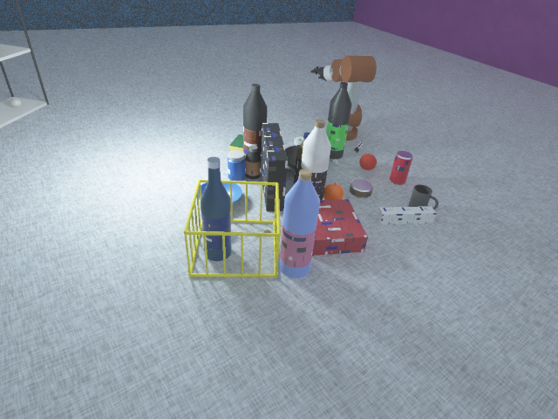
depth at the bottle seen at (215, 212) (feet): 3.2
the can seen at (401, 168) ↔ the bottle seen at (215, 212) distance (feet): 2.6
the point at (227, 184) camera range (feet): 4.4
closer to camera (the can seen at (401, 168) vs the point at (308, 156)): point at (308, 156)
the point at (329, 247) distance from lens (feet): 3.7
distance camera to the point at (237, 243) (feet): 3.8
